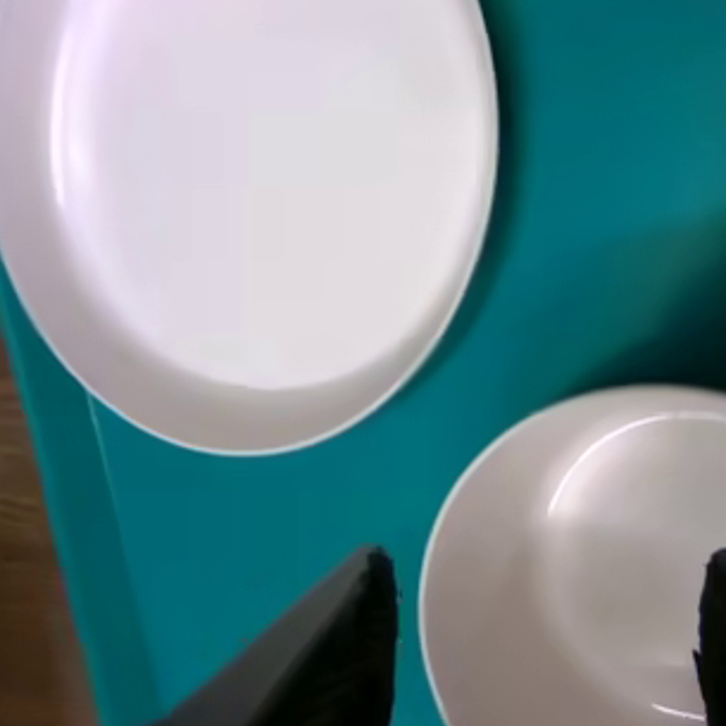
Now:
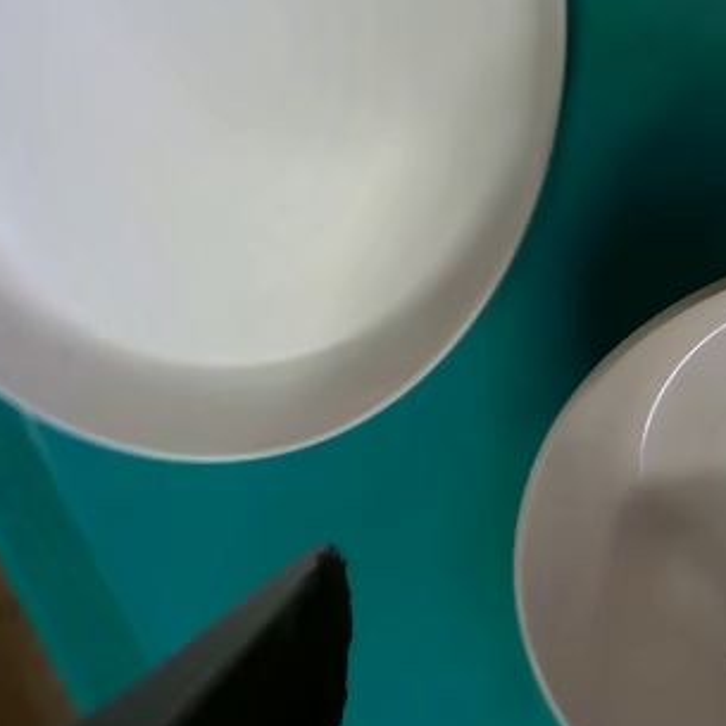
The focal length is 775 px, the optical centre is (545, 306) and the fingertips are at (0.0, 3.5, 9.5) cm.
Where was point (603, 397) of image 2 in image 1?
[516, 455]
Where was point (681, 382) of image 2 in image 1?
[587, 463]
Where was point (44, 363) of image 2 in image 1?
[112, 362]
